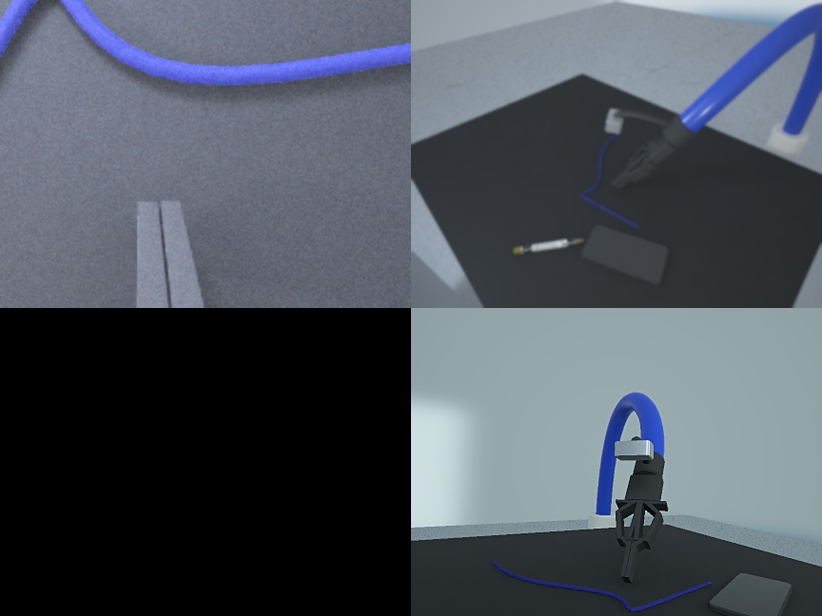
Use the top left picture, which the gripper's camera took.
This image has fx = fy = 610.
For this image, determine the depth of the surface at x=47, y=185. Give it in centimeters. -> around 17.4 centimeters
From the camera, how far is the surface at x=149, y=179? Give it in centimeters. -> around 17.7 centimeters
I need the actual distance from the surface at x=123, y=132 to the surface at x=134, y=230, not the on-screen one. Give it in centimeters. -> around 2.9 centimeters
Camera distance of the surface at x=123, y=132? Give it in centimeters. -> around 17.8 centimeters
